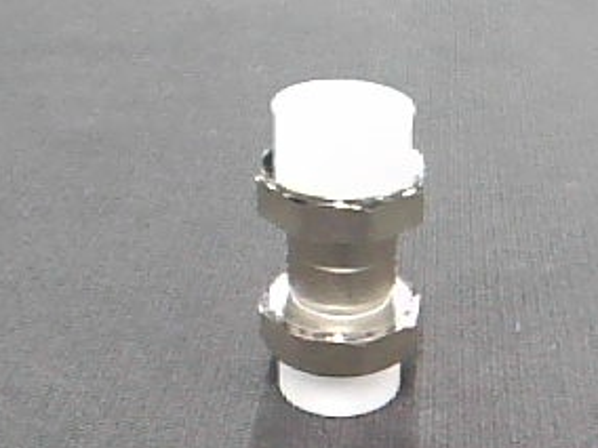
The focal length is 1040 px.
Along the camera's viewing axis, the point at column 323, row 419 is 12.5in out.
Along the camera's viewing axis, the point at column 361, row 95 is 11.4in out.
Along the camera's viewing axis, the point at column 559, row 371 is 13.3in out.
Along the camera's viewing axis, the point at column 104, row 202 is 17.6in out.
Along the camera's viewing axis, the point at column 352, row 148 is 10.9in out.
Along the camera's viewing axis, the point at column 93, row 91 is 21.8in out.
